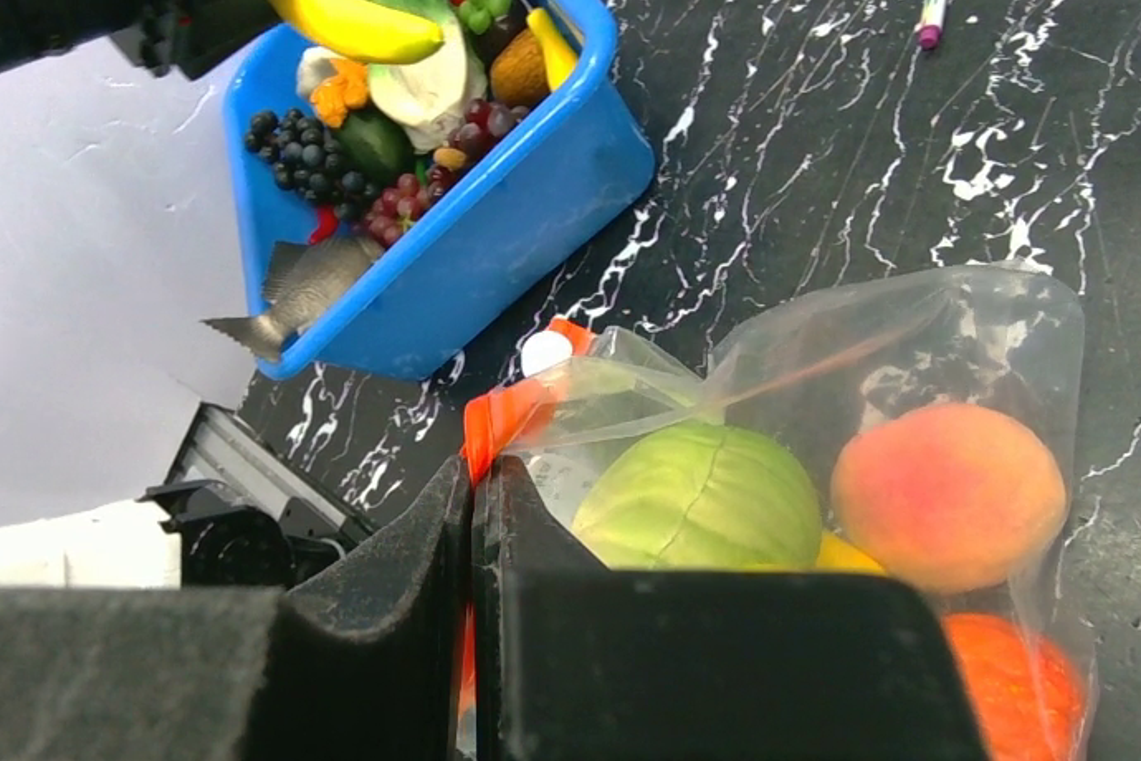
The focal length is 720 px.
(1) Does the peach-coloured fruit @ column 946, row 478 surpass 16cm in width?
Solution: nope
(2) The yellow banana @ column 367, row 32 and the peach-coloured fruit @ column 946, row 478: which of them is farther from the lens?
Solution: the yellow banana
